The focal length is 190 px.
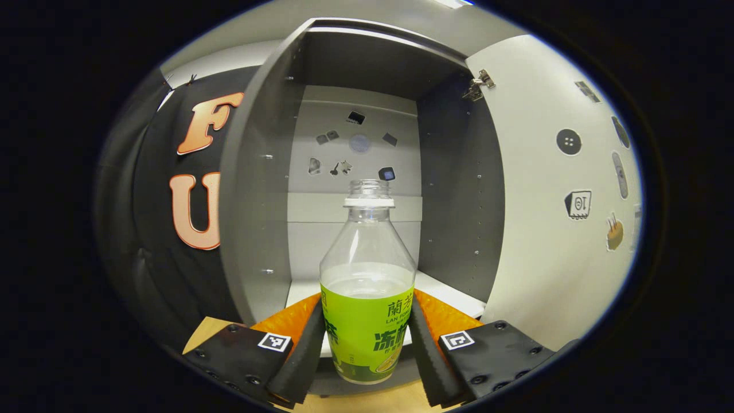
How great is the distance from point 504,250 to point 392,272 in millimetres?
237

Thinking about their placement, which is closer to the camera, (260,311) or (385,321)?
(385,321)

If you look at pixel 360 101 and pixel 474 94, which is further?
pixel 360 101

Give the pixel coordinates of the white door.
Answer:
[545,229]

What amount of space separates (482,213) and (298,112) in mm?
495

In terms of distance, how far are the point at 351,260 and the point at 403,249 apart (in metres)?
0.035

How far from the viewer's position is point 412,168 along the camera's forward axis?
17.92 inches

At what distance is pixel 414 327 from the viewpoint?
9.0 centimetres

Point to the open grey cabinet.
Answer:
[264, 172]

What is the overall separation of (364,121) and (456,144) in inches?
9.54

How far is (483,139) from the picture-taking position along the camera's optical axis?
0.260m

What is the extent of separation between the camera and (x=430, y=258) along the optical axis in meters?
0.406

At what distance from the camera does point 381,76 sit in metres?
0.360

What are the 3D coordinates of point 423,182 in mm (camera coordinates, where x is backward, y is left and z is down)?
(-450, -149, -75)

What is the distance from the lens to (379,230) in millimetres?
109

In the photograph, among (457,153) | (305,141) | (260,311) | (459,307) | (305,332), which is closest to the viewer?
(305,332)

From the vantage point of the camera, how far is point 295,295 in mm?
320

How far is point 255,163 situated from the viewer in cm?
16.8

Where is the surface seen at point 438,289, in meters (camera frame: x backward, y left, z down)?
(-0.332, -0.155, 0.197)

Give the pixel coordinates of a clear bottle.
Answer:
(367, 286)
